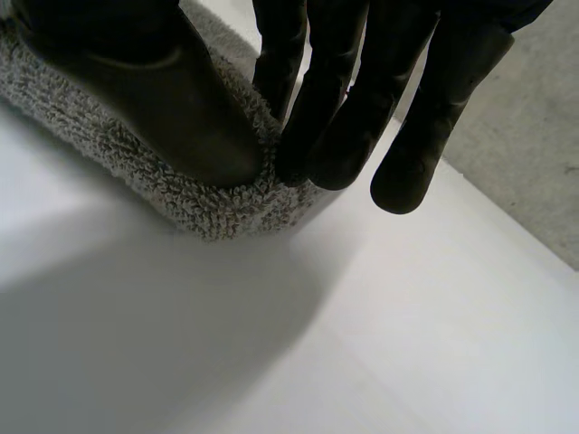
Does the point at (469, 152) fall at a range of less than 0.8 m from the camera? yes
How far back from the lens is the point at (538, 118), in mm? 534
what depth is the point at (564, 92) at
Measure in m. 0.51
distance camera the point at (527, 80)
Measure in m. 0.53
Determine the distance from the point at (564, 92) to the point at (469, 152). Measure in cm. 14
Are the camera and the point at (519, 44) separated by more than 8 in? yes
